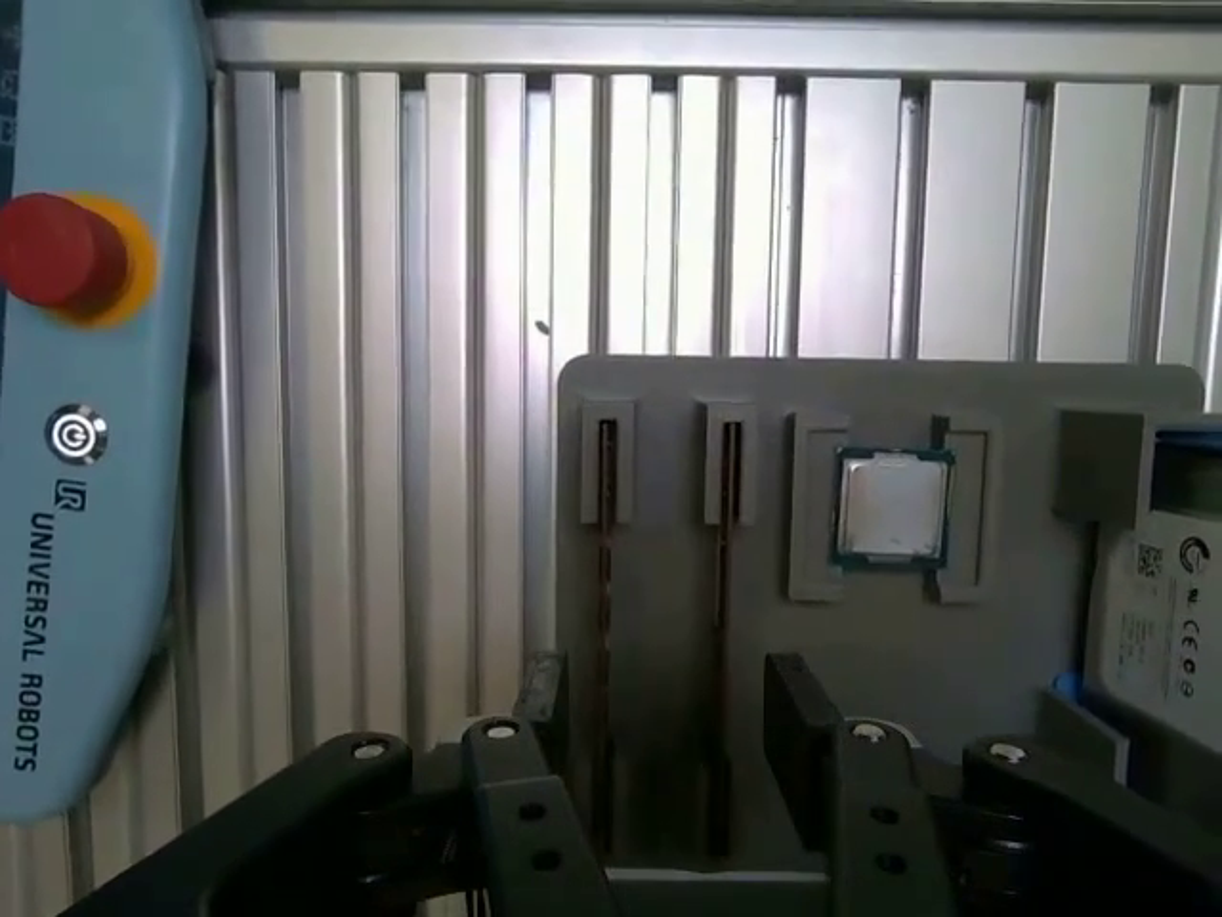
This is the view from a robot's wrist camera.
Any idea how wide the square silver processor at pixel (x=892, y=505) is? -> 0.035 m
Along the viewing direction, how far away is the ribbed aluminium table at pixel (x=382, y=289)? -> 0.243 m
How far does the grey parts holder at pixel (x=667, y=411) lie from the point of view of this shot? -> 0.236 m
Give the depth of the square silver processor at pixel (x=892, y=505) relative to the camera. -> 0.230 m
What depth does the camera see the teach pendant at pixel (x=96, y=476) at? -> 0.216 m
